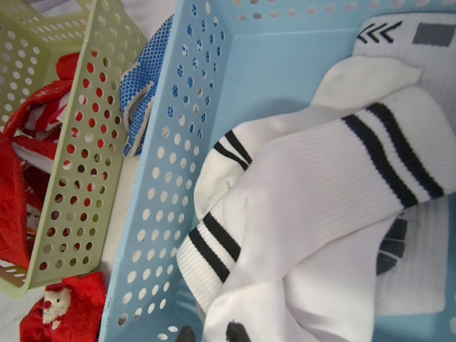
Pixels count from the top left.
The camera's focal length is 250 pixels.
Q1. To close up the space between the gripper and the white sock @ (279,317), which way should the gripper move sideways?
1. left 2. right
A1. 2.

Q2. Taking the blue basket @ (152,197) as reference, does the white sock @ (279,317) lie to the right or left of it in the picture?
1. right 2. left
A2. 1.

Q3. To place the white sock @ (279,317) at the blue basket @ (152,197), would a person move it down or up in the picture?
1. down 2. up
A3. 2.

